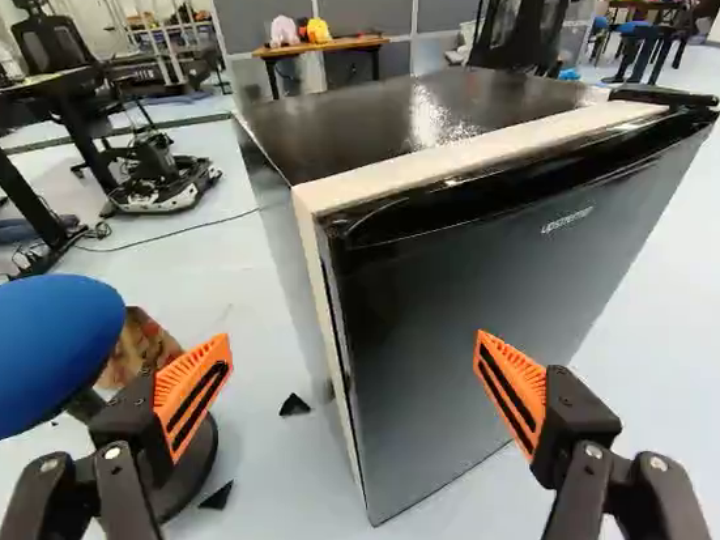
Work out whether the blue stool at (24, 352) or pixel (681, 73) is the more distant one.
pixel (681, 73)
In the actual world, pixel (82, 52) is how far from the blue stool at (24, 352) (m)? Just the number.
2.22
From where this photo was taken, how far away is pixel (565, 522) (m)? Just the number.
0.08
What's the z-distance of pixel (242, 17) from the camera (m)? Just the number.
2.46
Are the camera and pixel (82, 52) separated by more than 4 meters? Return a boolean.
False
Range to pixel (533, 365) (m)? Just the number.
0.15
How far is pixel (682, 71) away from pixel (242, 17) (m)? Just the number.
4.99
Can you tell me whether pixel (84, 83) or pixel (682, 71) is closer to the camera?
pixel (84, 83)
